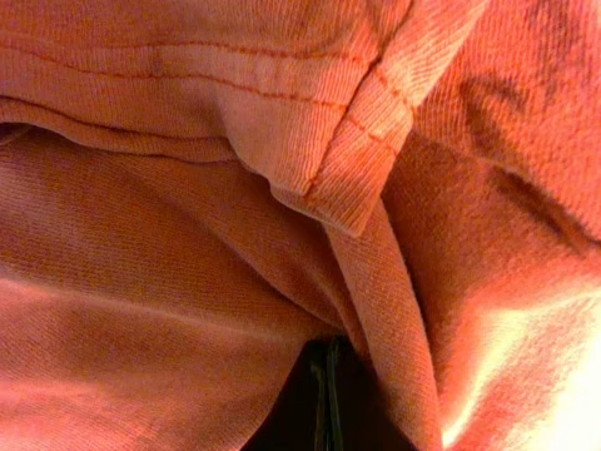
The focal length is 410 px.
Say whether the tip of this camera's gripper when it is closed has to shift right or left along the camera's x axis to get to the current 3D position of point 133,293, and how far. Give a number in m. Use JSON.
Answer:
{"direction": "left", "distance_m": 0.043}

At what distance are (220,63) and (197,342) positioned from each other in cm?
6.5

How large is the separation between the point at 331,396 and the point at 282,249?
3.3 cm

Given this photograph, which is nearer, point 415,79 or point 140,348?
point 415,79

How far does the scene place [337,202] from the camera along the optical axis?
0.243 ft

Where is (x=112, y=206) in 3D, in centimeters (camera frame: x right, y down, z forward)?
(-4.2, -0.4, 9.3)

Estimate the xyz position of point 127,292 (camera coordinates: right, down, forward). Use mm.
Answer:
(-39, 15, 94)

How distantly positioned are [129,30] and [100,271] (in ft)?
0.170

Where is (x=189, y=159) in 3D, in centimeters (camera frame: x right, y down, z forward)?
(-2.4, -1.4, 8.9)

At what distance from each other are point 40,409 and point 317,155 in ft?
0.337

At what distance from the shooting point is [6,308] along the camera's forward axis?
10.5 centimetres

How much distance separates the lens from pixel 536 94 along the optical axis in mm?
68

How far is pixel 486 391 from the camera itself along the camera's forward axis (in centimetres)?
9.3

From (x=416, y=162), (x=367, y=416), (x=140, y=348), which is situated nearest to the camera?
(x=367, y=416)

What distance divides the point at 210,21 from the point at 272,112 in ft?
0.071

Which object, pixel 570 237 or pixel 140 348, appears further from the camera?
pixel 140 348

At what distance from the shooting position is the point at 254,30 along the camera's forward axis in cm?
7.5

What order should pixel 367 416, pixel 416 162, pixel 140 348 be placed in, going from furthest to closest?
1. pixel 140 348
2. pixel 416 162
3. pixel 367 416

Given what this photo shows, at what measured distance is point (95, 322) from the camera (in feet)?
0.340

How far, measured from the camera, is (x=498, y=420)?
9.3cm

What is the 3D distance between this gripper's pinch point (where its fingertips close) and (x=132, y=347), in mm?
49

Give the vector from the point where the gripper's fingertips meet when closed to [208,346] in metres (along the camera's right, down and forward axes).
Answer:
(-0.028, -0.005, 0.007)

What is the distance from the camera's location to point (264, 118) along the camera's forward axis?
7.7 cm

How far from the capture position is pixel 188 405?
0.353 feet

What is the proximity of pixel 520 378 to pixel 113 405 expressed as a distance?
0.335ft

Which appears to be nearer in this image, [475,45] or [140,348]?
[475,45]
